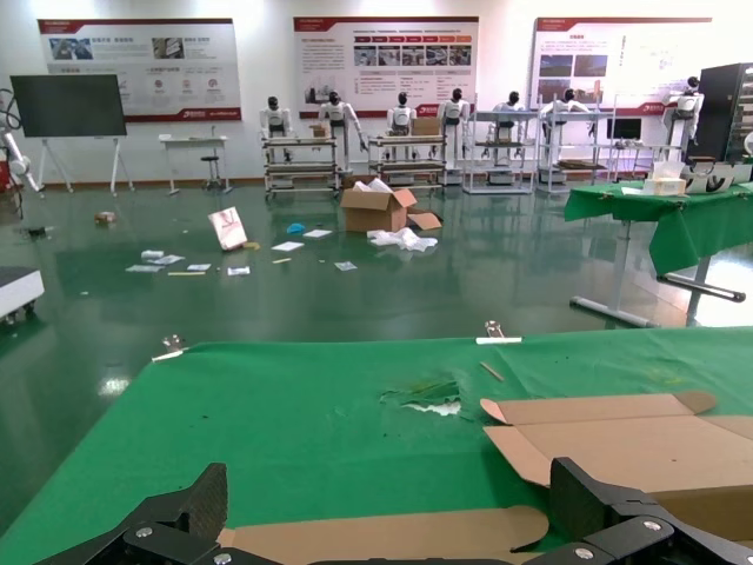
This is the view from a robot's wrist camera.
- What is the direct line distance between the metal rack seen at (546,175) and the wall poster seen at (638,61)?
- 1953 millimetres
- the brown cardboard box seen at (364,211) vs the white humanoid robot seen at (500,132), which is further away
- the white humanoid robot
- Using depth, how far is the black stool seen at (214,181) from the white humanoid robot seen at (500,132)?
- 4467 millimetres
